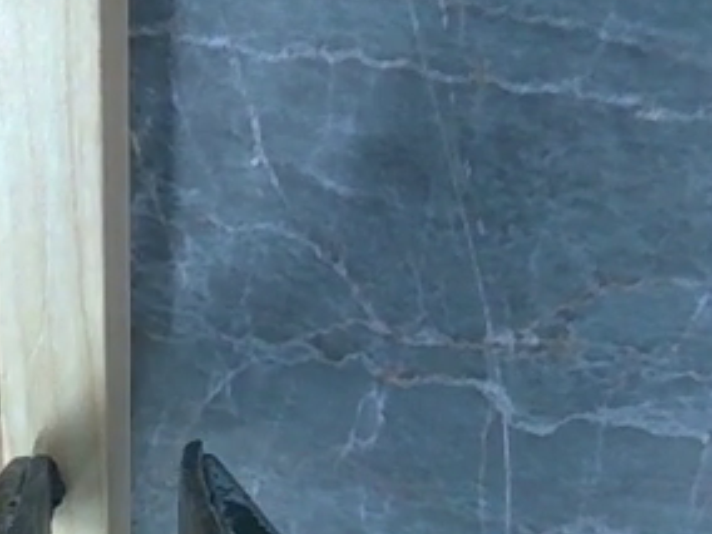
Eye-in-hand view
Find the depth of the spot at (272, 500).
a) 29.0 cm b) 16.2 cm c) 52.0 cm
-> b
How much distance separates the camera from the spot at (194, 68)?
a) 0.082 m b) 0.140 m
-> b
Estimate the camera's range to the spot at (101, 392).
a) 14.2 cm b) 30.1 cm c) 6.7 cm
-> a
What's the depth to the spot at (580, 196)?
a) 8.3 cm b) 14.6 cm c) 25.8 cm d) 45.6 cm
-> b
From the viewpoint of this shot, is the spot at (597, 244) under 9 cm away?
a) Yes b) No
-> b
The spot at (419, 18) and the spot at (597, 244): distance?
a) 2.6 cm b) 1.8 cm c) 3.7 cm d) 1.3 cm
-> c
